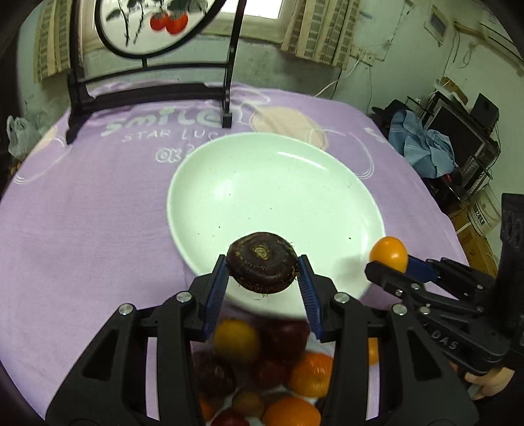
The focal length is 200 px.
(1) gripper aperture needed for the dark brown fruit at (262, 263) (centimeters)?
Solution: Just about 3.9 cm.
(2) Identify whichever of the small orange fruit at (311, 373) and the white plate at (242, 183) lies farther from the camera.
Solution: The white plate is deeper.
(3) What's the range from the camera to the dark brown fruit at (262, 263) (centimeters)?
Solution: Estimated at 10.5 cm.
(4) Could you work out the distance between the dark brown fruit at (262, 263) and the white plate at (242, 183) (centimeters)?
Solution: Roughly 16.0 cm.
